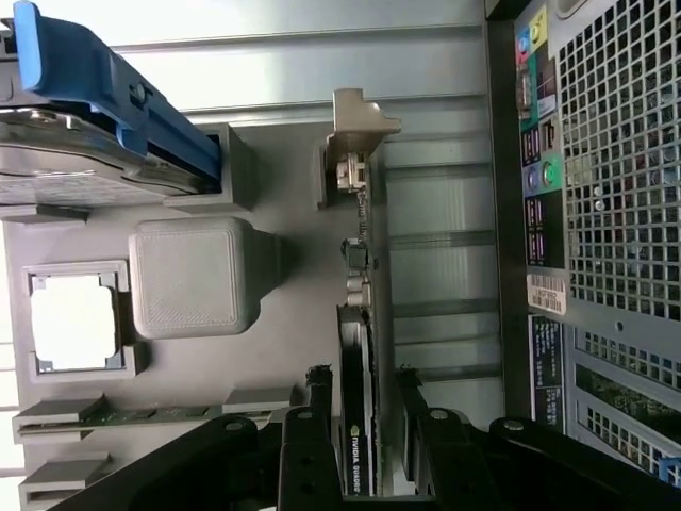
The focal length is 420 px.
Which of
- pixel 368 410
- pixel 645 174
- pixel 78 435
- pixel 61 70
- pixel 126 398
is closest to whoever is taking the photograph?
pixel 61 70

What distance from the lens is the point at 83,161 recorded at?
120 millimetres

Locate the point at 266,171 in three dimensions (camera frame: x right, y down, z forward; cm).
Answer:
(-4.1, -5.0, 23.6)

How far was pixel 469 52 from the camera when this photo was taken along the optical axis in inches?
9.32

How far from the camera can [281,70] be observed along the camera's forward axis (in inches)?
9.40

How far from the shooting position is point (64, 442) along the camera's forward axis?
0.221 meters

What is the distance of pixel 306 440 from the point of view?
0.092 metres

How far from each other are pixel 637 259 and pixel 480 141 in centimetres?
11.7

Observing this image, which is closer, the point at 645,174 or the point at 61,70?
the point at 61,70

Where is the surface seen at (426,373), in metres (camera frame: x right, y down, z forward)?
(0.051, 0.066, 0.246)

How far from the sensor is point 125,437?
0.241 metres

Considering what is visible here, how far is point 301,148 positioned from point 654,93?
0.524 feet

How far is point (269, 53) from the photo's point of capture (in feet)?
0.782

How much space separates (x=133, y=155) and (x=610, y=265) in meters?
0.177

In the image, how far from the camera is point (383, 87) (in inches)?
9.40

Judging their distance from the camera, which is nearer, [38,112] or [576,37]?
[38,112]

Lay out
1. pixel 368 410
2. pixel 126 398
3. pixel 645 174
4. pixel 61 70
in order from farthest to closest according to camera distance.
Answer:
pixel 126 398 > pixel 368 410 > pixel 645 174 > pixel 61 70

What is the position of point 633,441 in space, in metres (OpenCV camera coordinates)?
(0.123, 0.076, 0.173)

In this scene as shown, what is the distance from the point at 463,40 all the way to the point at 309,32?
0.288ft

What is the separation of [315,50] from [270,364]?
18.2cm

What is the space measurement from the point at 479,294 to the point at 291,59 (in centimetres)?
17.3

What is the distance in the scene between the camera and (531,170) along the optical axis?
21.8 centimetres

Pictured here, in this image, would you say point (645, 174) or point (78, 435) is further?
point (78, 435)
